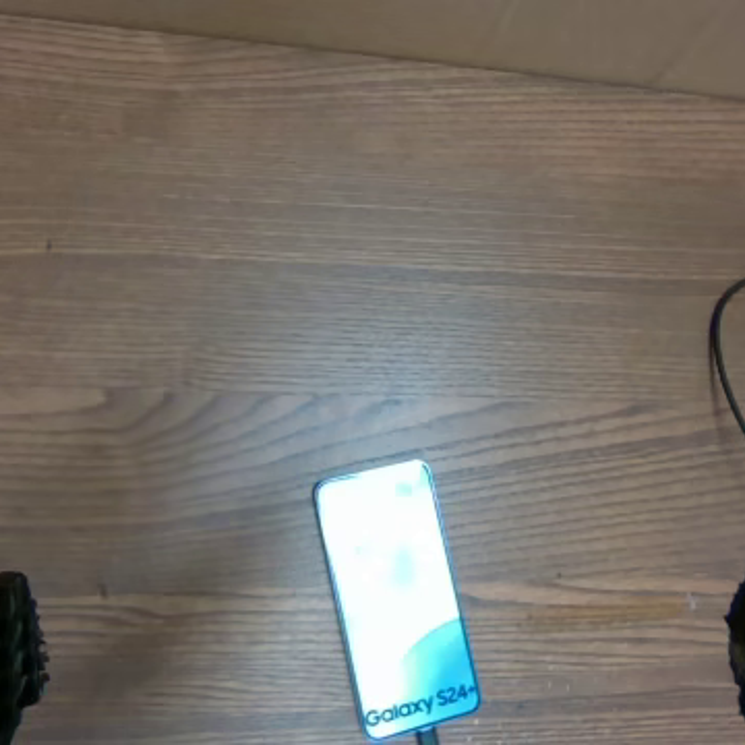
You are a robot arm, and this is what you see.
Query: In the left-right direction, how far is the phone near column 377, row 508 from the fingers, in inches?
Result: right by 0.3 inches
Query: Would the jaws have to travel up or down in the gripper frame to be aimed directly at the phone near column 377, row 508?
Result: down
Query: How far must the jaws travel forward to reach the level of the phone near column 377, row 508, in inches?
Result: 10.8 inches
